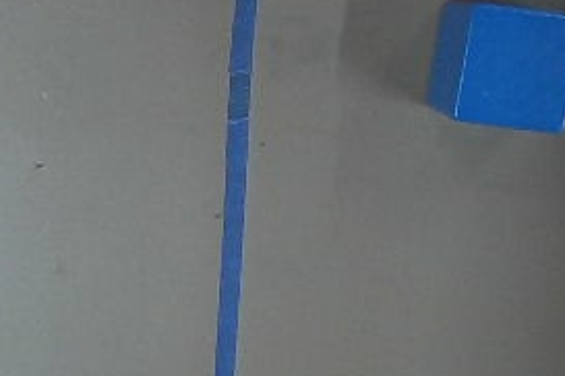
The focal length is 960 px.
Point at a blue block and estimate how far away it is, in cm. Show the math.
Pixel: (508, 60)
Opposite edges: (497, 124), (515, 10)
Size in pixels = sqrt((515 - 497)^2 + (124 - 10)^2) = 115 px
Physical size: about 4.8 cm
Depth = focal length * physical size / size in pixels = 960 * 4.8 / 115 = 40.1 cm
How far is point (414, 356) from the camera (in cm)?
48.6
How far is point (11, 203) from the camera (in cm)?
46.2
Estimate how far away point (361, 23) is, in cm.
44.6
